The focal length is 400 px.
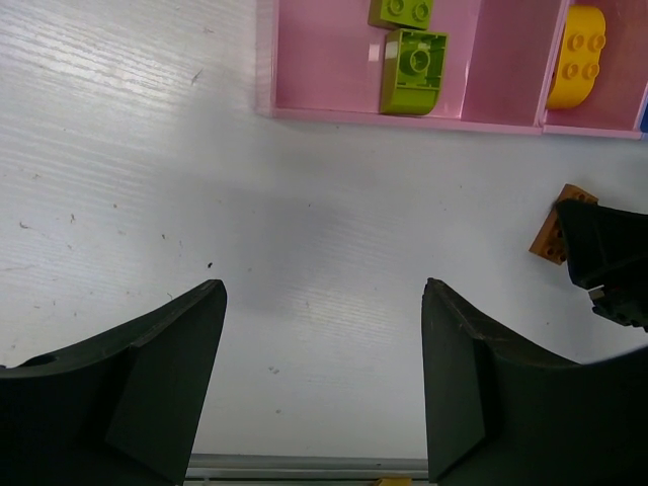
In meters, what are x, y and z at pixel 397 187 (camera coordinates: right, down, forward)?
(0.053, -0.042, 0.285)

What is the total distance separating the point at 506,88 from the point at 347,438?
30.2cm

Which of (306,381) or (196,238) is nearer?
(196,238)

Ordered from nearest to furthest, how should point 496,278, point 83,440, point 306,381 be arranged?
point 83,440 → point 306,381 → point 496,278

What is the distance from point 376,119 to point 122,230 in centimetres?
16.6

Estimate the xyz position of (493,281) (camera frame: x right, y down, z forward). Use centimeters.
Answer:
(14.5, 3.0, 33.9)

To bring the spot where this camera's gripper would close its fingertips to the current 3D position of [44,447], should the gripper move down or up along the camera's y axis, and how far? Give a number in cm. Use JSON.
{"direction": "down", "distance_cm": 1.7}

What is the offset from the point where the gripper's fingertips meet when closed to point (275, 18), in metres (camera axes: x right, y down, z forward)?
(-0.014, -0.113, 0.018)

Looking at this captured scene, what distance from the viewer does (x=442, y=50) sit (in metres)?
0.236

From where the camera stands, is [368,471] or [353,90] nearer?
[353,90]

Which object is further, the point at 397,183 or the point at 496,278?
the point at 496,278

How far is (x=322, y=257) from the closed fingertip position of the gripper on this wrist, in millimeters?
138

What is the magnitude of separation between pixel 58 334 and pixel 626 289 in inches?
14.65

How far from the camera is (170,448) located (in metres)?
0.106

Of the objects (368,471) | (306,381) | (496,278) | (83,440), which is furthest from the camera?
(368,471)

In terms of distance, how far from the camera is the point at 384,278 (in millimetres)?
307

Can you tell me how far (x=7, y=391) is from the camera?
0.057m

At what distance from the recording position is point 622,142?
32.9cm

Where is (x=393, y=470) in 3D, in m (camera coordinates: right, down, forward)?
(0.067, 0.215, 0.379)

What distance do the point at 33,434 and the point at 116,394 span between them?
0.066 ft

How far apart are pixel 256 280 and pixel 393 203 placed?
112 mm

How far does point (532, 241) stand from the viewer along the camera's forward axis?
33.6cm

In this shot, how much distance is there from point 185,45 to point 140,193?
90 millimetres

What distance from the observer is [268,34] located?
6.85 inches

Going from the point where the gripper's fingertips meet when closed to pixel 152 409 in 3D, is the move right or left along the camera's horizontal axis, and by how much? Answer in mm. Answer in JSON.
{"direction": "left", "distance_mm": 36}

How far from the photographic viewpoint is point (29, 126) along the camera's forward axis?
0.700 ft

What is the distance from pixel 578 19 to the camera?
23.8 cm
